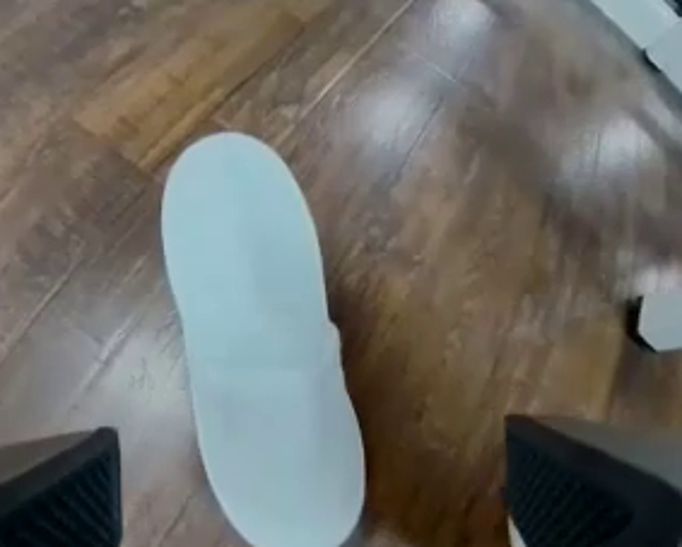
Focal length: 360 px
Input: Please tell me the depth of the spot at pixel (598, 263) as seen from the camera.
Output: 41.4 cm
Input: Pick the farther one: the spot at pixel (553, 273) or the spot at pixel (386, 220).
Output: The spot at pixel (553, 273)
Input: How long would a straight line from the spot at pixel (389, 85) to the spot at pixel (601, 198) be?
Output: 34.1 cm
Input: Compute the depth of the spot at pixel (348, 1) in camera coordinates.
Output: 39.6 cm
